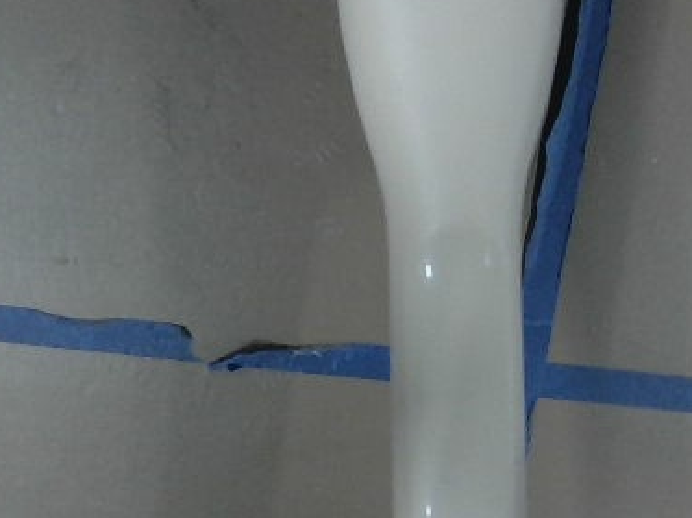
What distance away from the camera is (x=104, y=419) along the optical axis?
224mm

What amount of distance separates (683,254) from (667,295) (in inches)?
0.43

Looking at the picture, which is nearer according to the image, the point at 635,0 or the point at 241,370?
the point at 635,0

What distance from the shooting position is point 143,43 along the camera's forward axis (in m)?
0.192

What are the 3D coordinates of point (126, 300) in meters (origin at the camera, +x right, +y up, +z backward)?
(-0.054, -0.010, -0.213)

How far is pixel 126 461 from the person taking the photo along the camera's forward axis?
0.228 meters

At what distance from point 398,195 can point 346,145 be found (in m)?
0.054

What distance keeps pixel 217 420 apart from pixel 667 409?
11.5 cm

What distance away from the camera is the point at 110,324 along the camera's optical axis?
0.706 feet

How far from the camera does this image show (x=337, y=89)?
0.194 m

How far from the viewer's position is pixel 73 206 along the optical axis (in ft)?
0.673

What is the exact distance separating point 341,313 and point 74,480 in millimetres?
86

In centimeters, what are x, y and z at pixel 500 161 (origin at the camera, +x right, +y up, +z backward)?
(2.6, 1.6, -14.4)

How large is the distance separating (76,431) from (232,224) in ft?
0.234

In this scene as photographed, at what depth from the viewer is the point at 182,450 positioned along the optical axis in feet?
0.743

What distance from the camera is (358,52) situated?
0.467ft

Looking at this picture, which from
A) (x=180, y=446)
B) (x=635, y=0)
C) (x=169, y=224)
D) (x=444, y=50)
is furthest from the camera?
(x=180, y=446)

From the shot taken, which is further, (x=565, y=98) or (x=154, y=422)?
(x=154, y=422)

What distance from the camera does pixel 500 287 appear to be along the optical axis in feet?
0.487

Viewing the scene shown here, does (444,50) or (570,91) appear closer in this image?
(444,50)

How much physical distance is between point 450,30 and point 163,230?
0.095m

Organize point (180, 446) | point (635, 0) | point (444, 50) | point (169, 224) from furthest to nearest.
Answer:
1. point (180, 446)
2. point (169, 224)
3. point (635, 0)
4. point (444, 50)

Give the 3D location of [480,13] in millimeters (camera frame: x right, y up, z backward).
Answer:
(22, 40, -138)
